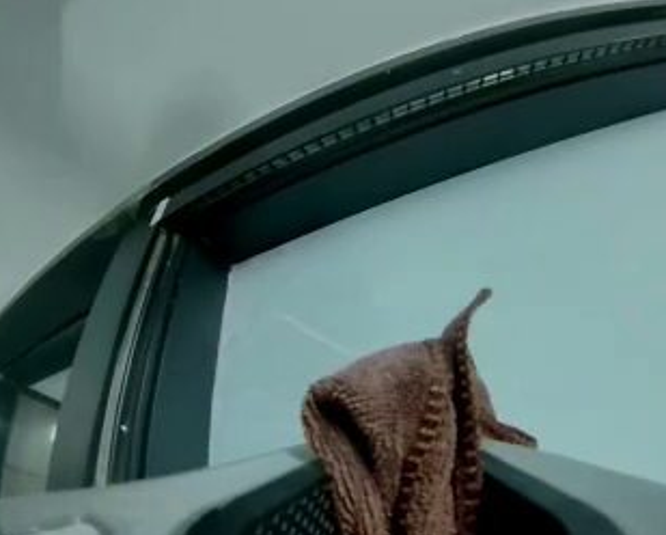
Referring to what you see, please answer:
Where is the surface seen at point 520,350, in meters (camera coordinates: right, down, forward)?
(0.111, 0.051, 0.171)

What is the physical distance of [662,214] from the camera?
163 mm

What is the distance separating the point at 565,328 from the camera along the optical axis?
163mm

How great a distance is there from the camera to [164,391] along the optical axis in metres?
0.226

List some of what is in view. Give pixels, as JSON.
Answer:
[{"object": "cloth", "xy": [397, 499]}]

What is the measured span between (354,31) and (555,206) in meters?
0.242

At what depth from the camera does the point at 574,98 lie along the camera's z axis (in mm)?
218

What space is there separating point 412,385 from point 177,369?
21.7cm

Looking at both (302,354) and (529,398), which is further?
(302,354)

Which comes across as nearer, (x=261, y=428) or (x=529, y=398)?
(x=529, y=398)

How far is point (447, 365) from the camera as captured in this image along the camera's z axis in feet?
0.301

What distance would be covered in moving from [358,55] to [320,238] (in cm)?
18.3

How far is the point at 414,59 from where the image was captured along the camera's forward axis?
261mm

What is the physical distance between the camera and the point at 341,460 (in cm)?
8.1

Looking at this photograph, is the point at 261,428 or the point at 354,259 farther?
the point at 354,259

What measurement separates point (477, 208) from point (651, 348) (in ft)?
0.553

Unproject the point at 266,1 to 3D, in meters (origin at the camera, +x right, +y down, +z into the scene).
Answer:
(-0.071, -0.236, 0.251)

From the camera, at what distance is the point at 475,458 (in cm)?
7.4
